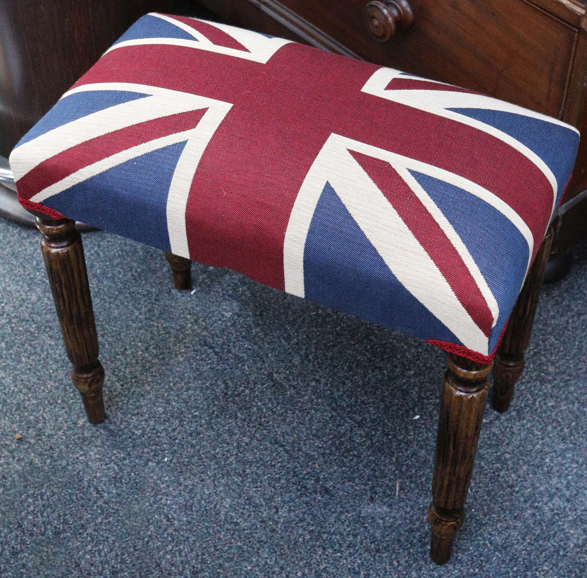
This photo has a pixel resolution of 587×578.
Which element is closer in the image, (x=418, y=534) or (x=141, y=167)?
(x=141, y=167)

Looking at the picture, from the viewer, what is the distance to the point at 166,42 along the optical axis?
0.79 meters

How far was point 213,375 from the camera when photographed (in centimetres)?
104

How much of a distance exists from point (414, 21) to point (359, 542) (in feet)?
1.98

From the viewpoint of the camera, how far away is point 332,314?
1.11m

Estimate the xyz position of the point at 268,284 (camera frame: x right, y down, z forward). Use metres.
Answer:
(-0.02, 0.00, 0.70)

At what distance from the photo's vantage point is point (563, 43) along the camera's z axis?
2.71 feet

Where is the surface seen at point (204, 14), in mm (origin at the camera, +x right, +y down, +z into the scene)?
(-172, -527, 1563)

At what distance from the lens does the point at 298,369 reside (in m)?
1.04

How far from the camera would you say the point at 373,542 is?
0.89 meters

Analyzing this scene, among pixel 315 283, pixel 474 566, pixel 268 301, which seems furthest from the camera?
pixel 268 301

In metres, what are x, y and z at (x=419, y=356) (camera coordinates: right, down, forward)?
(0.16, 0.09, 1.06)

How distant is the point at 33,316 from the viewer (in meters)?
1.11

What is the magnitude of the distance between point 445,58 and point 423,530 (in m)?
0.54

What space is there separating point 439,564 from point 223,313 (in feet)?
1.43

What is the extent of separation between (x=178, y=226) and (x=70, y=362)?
39 cm

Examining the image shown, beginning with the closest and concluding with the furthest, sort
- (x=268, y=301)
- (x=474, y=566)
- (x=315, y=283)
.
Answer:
(x=315, y=283), (x=474, y=566), (x=268, y=301)

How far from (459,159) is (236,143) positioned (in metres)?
0.19

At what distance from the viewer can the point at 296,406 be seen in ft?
3.30

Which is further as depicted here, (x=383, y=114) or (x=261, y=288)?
(x=261, y=288)

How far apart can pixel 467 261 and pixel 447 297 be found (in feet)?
0.11

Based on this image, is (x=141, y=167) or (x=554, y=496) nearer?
(x=141, y=167)

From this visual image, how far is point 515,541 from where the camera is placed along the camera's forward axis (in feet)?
2.91
